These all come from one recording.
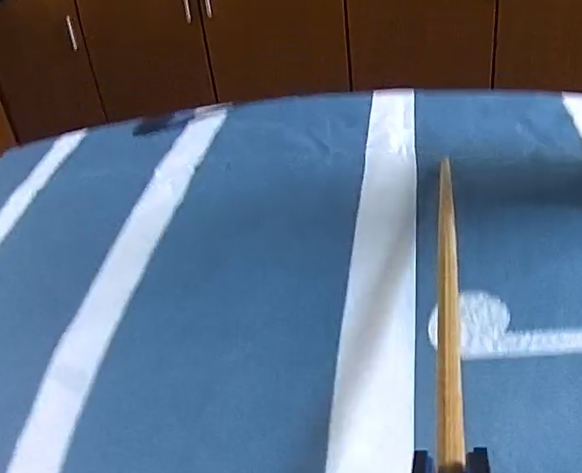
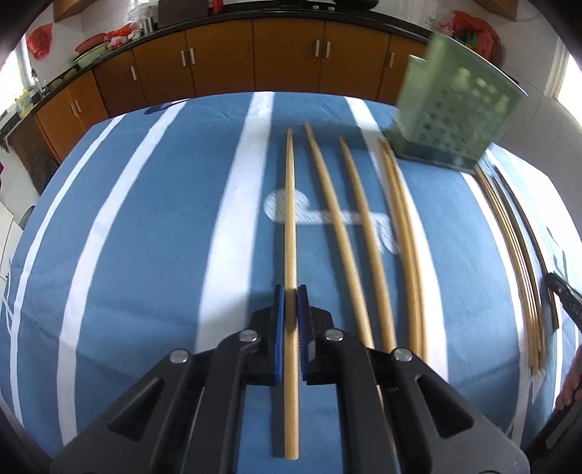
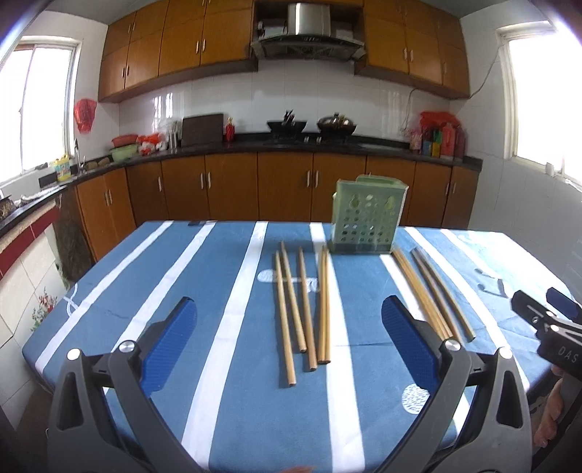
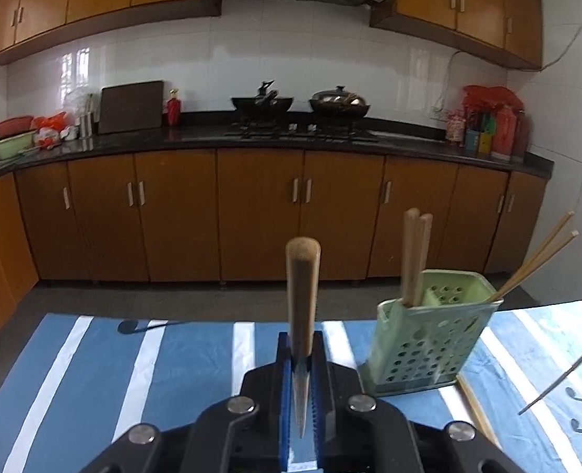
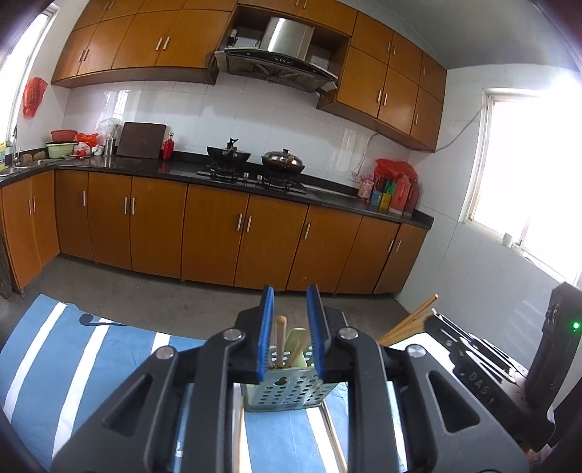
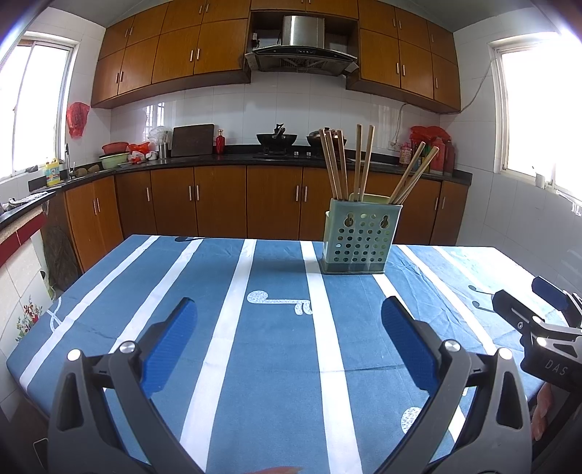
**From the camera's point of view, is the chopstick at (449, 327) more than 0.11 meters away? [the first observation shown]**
Yes

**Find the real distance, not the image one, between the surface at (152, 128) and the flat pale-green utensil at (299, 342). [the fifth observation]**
1.889 meters

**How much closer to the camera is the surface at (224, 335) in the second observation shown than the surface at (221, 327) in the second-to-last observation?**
1.095 meters

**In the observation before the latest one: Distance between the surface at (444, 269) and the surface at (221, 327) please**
1.729 meters

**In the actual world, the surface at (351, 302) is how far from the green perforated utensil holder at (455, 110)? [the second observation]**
0.205 meters

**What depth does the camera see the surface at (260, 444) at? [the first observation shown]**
0.172 meters

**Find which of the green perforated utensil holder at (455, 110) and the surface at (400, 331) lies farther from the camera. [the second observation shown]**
The green perforated utensil holder at (455, 110)

